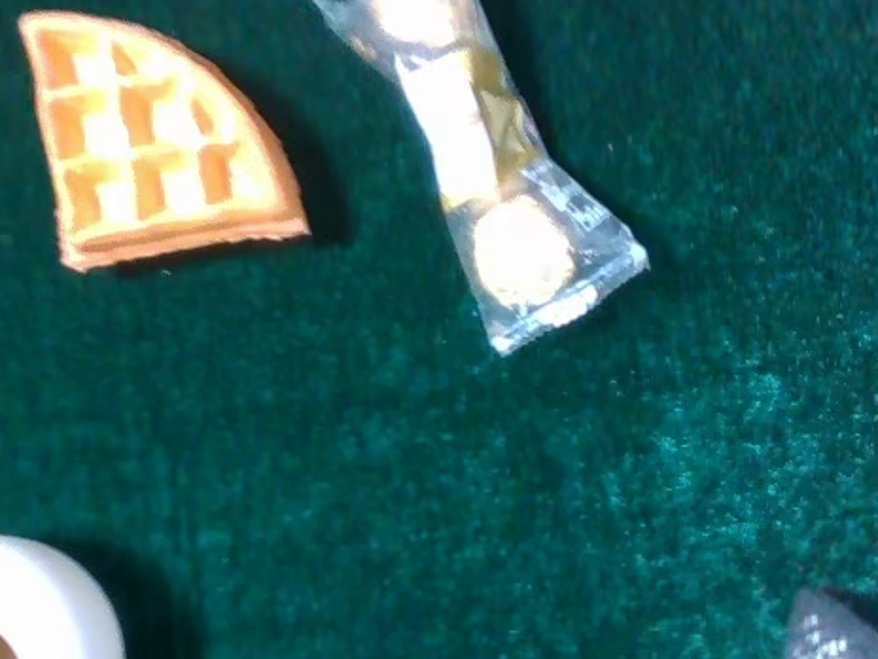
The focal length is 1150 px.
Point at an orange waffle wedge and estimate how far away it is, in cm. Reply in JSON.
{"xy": [169, 163], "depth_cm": 37.8}
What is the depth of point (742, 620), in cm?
38.9
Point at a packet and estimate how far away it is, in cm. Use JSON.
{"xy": [544, 249], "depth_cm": 36.5}
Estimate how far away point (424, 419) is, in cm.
40.1
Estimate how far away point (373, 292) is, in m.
0.402
